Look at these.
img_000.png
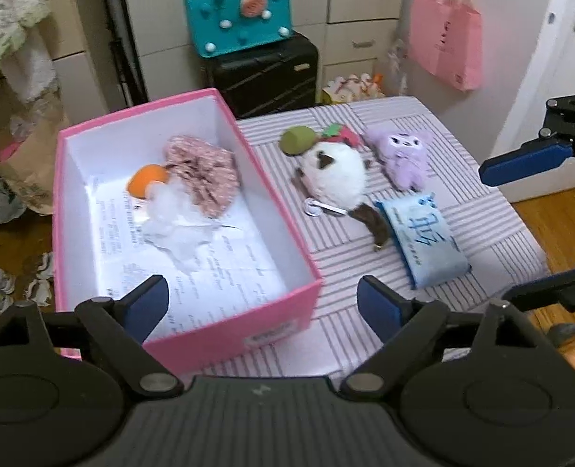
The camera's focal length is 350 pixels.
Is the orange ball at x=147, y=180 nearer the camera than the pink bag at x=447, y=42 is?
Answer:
yep
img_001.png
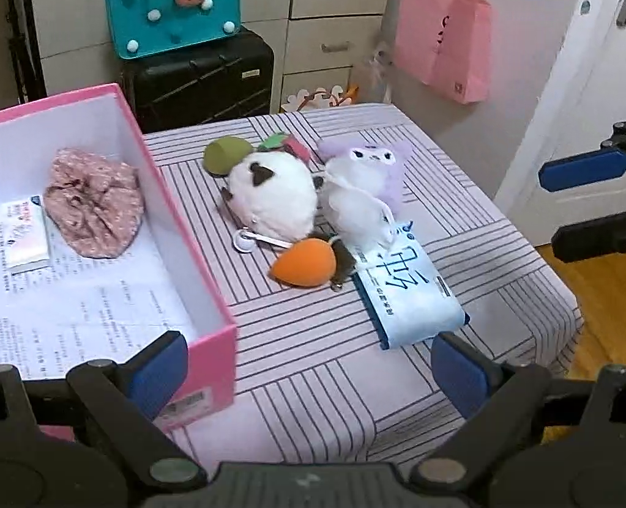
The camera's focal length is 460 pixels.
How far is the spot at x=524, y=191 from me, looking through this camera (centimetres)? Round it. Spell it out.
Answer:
one hundred twelve centimetres
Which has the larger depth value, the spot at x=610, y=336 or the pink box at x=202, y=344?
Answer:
the spot at x=610, y=336
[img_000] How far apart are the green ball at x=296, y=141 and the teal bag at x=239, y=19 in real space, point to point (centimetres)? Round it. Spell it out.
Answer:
fifty-nine centimetres
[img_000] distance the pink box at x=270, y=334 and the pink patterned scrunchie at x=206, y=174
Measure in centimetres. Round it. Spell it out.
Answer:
twenty centimetres
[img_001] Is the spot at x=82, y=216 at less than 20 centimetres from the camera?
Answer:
nope
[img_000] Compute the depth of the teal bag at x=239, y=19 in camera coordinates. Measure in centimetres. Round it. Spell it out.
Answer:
eighty-one centimetres
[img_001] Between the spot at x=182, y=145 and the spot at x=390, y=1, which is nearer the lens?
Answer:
the spot at x=182, y=145
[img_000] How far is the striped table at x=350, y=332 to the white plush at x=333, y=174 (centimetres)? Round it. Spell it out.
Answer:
seventeen centimetres
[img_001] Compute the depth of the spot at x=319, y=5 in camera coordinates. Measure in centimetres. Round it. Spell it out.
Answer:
one hundred fifteen centimetres
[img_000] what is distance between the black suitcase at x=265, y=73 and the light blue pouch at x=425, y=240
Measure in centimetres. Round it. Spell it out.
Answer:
seventy-four centimetres
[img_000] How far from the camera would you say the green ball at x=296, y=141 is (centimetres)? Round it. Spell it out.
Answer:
forty-five centimetres
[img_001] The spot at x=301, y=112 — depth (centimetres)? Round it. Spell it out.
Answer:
fifty-six centimetres
